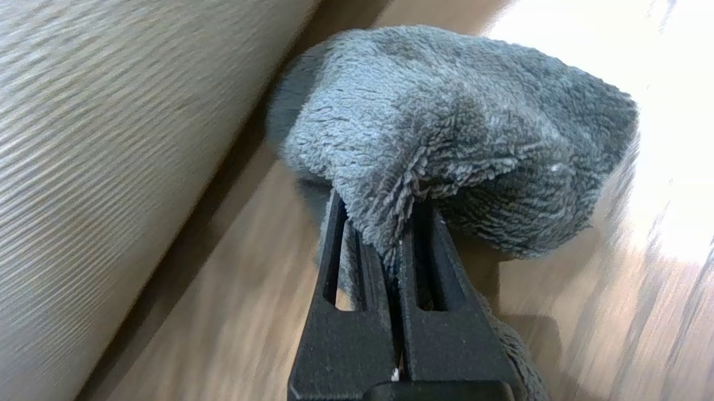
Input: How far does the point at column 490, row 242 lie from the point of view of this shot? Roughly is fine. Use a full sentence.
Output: Relative to the camera, the point at column 490, row 242 sits at a depth of 14 centimetres.
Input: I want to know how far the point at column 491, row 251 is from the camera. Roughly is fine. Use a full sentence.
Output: The point at column 491, row 251 has a depth from the camera of 16 centimetres.
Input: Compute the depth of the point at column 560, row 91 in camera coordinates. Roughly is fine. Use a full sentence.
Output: The distance from the camera to the point at column 560, row 91 is 13 centimetres.
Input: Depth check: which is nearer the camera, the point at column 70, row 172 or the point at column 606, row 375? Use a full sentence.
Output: From the camera's viewpoint, the closer of the point at column 70, row 172 and the point at column 606, row 375 is the point at column 606, row 375.
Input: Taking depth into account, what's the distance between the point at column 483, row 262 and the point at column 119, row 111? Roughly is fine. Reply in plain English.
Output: Straight-line distance, the point at column 483, row 262 to the point at column 119, row 111: 15 centimetres.
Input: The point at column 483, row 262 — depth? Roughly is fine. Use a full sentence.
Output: Measured from the camera, the point at column 483, row 262 is 16 centimetres away.
